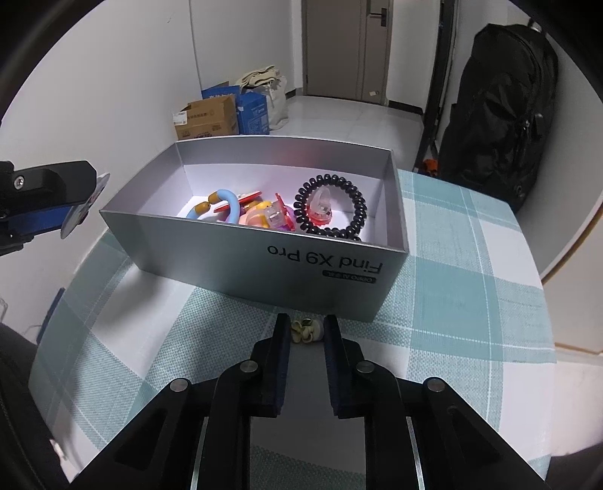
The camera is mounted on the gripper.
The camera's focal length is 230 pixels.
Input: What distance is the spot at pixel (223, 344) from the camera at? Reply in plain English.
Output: Relative to the camera, the spot at pixel (223, 344) sits at a depth of 11.6 cm.
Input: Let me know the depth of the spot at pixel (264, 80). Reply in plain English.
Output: The estimated depth of the spot at pixel (264, 80) from the camera is 99.7 cm.
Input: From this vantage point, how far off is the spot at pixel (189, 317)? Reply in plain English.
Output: The estimated depth of the spot at pixel (189, 317) from the camera is 12.6 cm.
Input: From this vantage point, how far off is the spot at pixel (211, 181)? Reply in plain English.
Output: The camera is separated from the spot at pixel (211, 181) by 18.7 cm.
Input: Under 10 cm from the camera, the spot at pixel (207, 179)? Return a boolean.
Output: False
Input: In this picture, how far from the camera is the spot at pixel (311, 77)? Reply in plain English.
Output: Judging by eye, the spot at pixel (311, 77) is 182.2 cm from the camera.
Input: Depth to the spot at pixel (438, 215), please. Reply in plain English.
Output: The distance between the camera and the spot at pixel (438, 215) comes out to 18.3 cm.
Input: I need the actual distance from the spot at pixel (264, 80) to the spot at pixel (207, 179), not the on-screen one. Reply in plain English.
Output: The actual distance between the spot at pixel (264, 80) and the spot at pixel (207, 179) is close to 125.5 cm.
